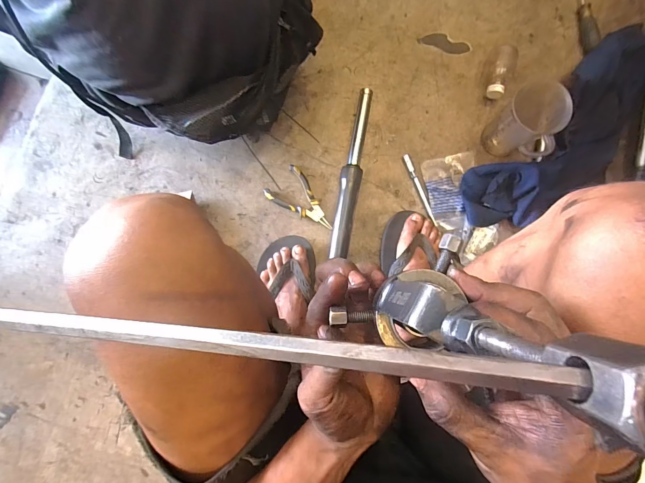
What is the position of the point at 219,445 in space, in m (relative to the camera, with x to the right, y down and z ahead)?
(-0.080, 0.159, 0.258)

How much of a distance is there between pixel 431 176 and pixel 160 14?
0.50 m

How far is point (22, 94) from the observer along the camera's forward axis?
67.4 cm

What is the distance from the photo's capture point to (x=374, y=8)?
70.3cm

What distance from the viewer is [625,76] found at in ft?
2.12

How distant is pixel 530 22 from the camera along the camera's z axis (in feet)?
2.30

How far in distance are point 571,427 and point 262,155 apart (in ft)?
2.04

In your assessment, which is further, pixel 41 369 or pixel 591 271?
pixel 41 369

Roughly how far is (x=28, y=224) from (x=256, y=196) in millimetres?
456

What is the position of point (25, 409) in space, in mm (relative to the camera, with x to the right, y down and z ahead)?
(-581, 329, 649)

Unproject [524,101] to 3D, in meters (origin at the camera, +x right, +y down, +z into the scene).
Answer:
(0.375, -0.261, 0.615)

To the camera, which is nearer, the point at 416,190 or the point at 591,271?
the point at 591,271

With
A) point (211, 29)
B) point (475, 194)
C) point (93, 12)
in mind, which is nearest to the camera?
point (93, 12)

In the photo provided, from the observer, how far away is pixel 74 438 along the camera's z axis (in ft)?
2.12

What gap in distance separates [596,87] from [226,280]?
775 millimetres

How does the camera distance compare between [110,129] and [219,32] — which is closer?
[219,32]

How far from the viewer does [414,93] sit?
0.68 m

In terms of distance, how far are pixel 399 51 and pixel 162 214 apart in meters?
0.67

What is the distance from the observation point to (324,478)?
0.822 feet

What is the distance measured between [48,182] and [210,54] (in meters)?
0.48

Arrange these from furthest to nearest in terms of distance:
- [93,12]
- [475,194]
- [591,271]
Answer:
[475,194]
[93,12]
[591,271]

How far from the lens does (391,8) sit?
0.70 m

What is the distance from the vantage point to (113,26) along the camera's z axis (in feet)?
1.16
